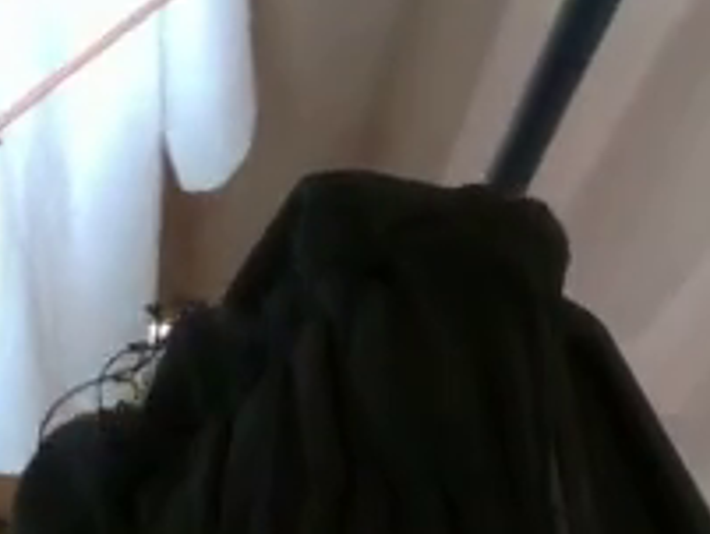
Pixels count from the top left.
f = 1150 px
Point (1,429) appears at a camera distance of 0.985 m.
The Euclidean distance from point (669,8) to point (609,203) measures 0.212 m.
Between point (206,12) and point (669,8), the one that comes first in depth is point (206,12).
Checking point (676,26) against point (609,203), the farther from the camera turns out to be point (609,203).
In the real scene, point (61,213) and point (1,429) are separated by 0.261 m, point to point.
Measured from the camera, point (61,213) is 0.817 m away.
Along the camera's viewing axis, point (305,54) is 1.028 m out.
